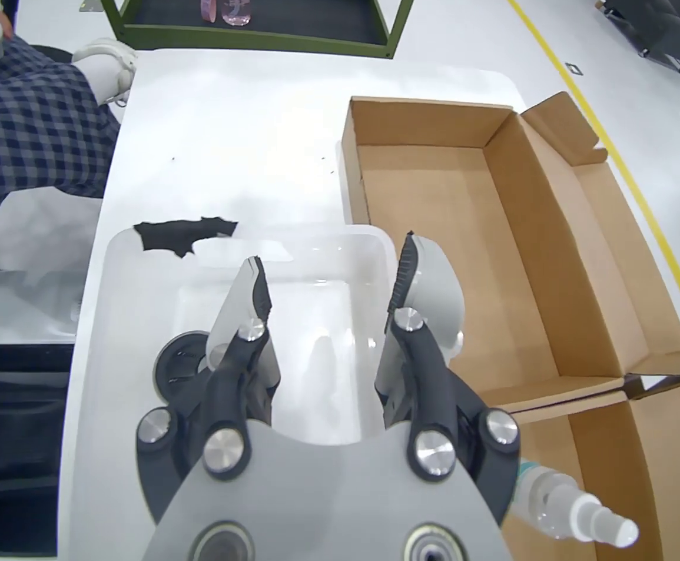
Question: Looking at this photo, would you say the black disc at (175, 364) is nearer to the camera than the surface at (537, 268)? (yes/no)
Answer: Yes.

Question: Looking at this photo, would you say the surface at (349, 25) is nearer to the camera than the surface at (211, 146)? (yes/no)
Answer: No.

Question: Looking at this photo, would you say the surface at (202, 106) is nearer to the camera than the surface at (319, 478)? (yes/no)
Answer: No.

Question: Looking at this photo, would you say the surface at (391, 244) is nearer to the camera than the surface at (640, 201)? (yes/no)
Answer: Yes.

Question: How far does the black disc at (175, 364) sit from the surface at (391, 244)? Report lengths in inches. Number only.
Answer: 6.7

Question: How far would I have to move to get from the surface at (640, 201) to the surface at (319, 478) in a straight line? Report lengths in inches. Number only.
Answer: 86.0

